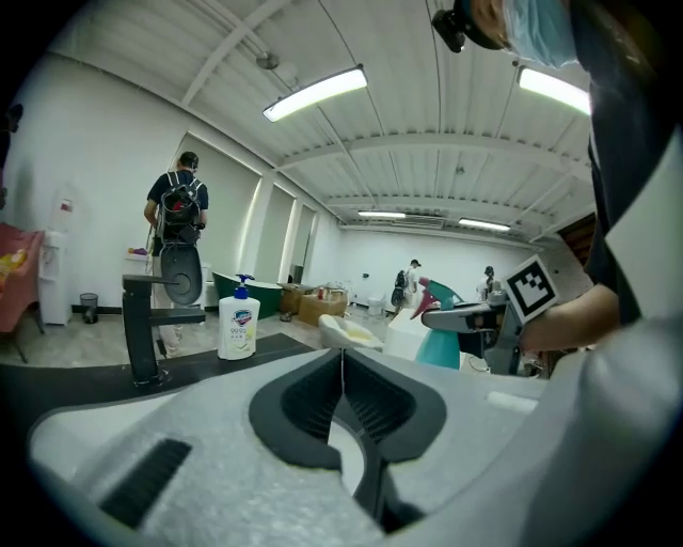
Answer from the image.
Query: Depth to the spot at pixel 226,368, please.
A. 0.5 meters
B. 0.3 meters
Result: B
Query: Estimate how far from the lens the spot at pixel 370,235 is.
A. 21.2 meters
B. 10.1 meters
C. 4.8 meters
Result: C
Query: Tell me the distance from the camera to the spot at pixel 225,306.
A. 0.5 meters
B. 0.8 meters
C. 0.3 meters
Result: C
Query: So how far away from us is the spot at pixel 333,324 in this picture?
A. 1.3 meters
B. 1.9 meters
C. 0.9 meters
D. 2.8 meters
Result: B
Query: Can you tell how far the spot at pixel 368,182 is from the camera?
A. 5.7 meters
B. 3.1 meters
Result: B
